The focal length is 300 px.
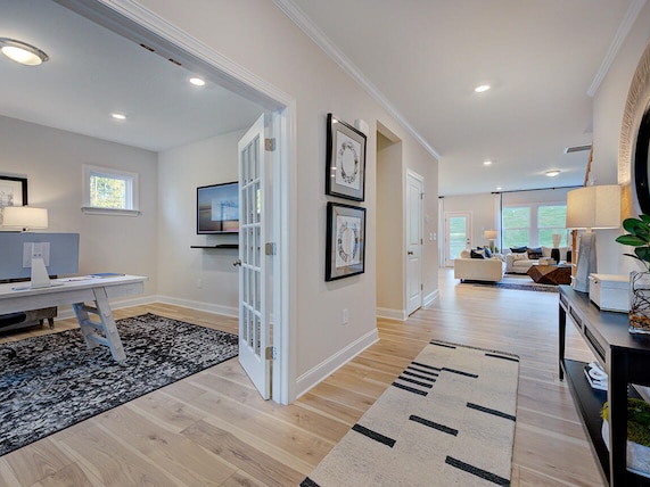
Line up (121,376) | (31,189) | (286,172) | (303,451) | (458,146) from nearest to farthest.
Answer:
(303,451) → (286,172) → (121,376) → (31,189) → (458,146)

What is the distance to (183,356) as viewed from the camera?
8.86ft

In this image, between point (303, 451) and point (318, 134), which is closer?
point (303, 451)

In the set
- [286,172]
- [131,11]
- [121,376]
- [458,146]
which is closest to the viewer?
[131,11]

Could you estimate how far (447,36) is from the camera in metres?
2.19

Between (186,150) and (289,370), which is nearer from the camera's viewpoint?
(289,370)

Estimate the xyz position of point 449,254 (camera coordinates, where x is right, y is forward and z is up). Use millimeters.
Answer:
(4597, 10931, -397)

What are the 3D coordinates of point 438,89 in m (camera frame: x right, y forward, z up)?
(1.15, 2.98, 1.55)

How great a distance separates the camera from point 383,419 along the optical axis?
1759 mm

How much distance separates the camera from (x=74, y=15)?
6.42 ft

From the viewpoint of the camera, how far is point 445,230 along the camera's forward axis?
36.0 ft

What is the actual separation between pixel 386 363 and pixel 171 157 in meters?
4.53

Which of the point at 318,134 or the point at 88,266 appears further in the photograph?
the point at 88,266

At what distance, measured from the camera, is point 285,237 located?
1911mm

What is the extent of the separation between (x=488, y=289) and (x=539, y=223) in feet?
15.9

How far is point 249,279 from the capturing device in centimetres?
232

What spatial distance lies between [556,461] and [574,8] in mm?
2683

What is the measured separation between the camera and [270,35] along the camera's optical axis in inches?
71.1

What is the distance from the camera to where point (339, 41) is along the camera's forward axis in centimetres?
226

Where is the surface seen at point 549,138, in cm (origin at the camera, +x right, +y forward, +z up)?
(338, 444, 159)

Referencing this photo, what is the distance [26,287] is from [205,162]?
8.79ft

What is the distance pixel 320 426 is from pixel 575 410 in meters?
1.60

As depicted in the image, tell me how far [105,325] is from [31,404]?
724mm
